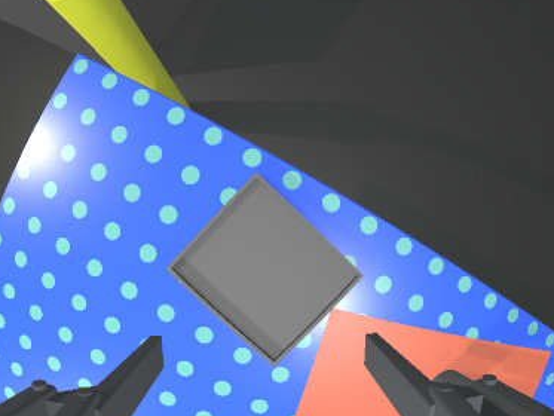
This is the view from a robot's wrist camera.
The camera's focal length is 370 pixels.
(1) In the direction the fingers point, how far is the tray at (265,271) ahead of the jaws?
Solution: 25.9 centimetres or so.
(2) Is pixel (122,131) beyond where the jaws end up after a 50 centimetres advance along their pointing direction?
Solution: no
(3) Is the target, pixel (187,286), left or right of where the fingers are?
Solution: Left, I think.
(4) What is the depth gap between the gripper fingertips and pixel (187,286), along the approach direction only?
Solution: Roughly 25.0 centimetres.
(5) Q: in the gripper's own frame, how should the end effector translate to align with pixel (122,131)?
Solution: 16.5 centimetres left and 15.6 centimetres up should do it.
